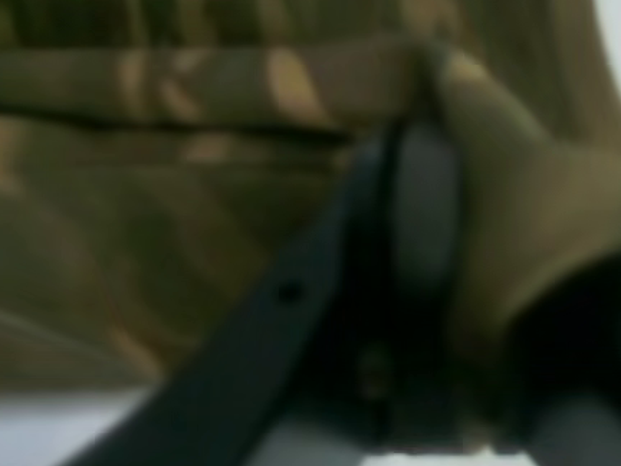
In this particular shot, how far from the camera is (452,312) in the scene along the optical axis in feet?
0.307

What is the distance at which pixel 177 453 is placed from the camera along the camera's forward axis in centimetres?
6.6

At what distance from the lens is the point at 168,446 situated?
0.067 metres

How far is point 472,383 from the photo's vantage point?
95 millimetres
